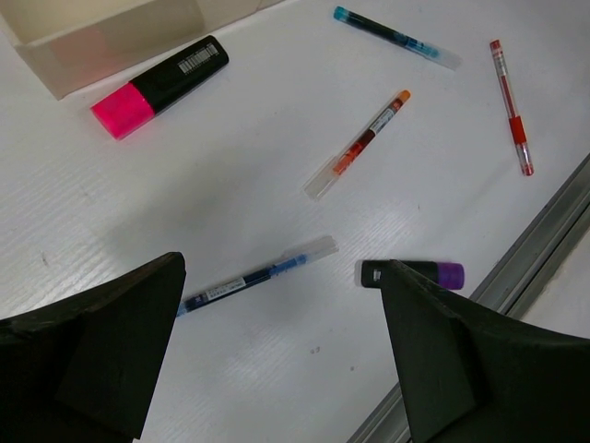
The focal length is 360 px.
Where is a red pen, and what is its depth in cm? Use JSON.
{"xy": [514, 120], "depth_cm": 38.9}
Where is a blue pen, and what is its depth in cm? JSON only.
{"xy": [324, 246], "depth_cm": 31.1}
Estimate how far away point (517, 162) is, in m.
0.397
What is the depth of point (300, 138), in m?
0.305
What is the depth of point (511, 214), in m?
0.392
